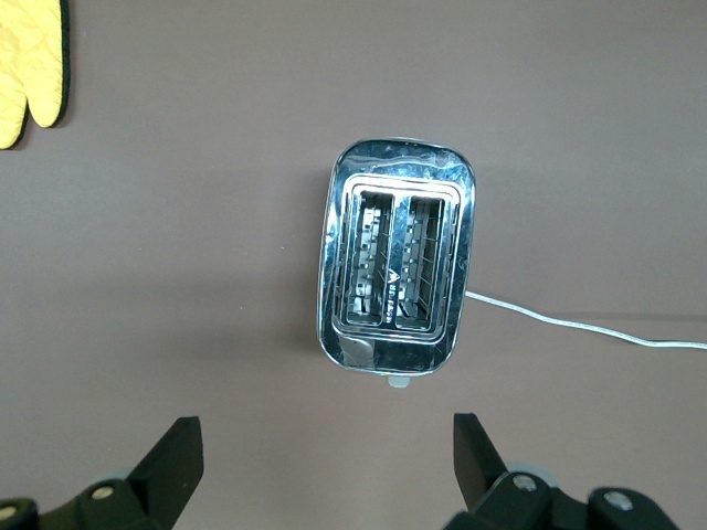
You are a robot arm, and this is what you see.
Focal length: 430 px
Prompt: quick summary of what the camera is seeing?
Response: A top-down view of a shiny two-slot toaster with a white cord on a plain grey-brown surface, with part of a yellow mitt at the top left and dark gripper fingers at the bottom.

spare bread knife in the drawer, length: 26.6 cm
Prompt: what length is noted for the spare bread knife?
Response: 26.6 cm

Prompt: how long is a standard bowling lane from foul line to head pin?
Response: It's 60 feet, or about 18.3 m.

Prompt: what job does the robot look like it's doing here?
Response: Possibly reaching for the toaster

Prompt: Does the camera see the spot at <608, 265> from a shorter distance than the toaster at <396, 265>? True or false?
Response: False.

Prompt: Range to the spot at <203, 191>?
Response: 62.0 cm.

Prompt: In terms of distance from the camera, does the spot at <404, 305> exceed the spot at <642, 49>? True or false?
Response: False.

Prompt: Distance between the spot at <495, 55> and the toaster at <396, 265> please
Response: 36.5 cm.

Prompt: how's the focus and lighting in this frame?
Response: Focus is reasonably sharp and the light is fairly even, with soft shadows and some shiny reflections.

